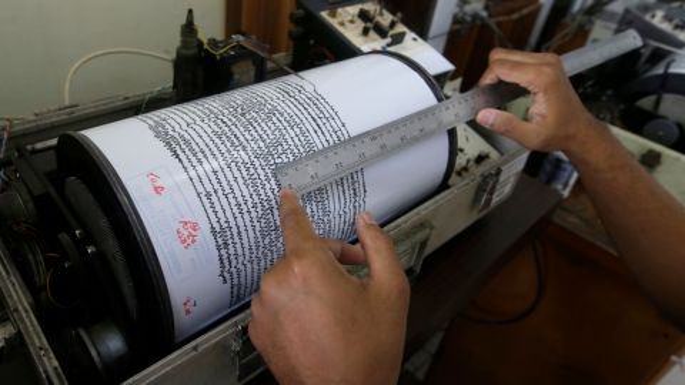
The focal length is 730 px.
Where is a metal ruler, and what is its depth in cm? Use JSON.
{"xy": [430, 121], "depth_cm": 57.3}
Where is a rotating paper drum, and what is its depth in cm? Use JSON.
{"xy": [233, 183], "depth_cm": 49.7}
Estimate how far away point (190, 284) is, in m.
0.49
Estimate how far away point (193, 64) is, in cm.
63.0
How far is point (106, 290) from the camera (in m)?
0.51
